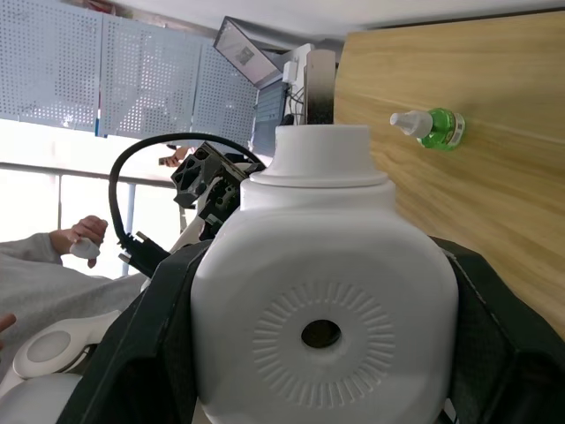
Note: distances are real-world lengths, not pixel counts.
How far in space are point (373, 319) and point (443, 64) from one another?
0.42 m

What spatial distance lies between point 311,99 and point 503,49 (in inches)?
13.76

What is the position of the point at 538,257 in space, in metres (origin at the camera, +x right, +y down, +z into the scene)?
(0.214, 0.040, 0.283)

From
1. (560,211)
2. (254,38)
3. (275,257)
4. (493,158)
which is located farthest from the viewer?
(254,38)

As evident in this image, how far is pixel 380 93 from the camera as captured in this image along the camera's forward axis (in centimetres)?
52.0

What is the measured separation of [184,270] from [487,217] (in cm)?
33.7

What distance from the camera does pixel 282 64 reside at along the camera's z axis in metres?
1.09

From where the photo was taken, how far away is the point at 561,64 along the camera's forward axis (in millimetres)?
284

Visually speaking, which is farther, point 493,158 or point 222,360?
point 493,158

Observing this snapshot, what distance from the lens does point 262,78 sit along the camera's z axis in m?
1.18

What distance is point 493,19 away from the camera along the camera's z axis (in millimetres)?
349

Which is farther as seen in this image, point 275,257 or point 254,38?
point 254,38

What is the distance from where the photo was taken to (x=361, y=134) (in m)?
0.07

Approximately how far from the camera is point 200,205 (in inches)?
8.96

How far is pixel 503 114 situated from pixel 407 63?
0.600 feet

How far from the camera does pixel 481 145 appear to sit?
0.34 m

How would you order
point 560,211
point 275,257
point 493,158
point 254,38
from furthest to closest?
point 254,38
point 493,158
point 560,211
point 275,257

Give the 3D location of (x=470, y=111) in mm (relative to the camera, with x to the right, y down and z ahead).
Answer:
(199, -104, 360)

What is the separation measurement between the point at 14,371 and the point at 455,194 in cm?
50.8

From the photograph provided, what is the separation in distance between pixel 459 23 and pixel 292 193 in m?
0.43

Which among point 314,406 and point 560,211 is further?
point 560,211

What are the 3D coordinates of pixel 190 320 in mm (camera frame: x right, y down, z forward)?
(-19, 23, 72)

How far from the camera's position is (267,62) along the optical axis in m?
1.04
